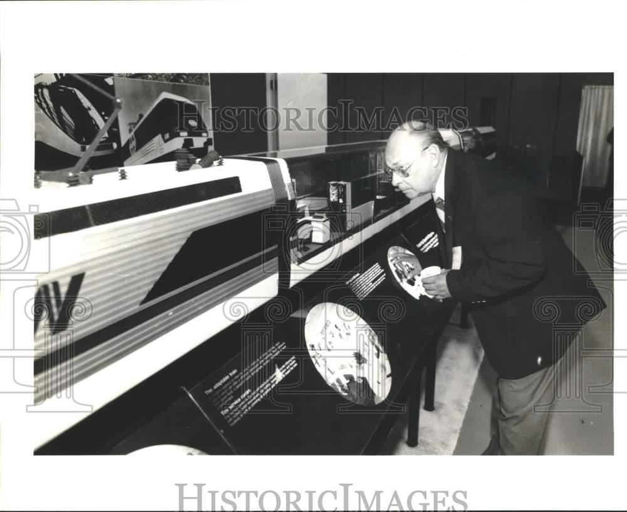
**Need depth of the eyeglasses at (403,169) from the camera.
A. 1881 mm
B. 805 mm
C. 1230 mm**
A.

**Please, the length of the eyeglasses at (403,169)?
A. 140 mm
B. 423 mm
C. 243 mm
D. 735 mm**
A.

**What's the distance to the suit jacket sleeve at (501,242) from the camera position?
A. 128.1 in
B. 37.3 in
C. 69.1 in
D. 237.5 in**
C.

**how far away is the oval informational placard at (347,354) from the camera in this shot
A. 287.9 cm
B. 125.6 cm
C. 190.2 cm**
C.

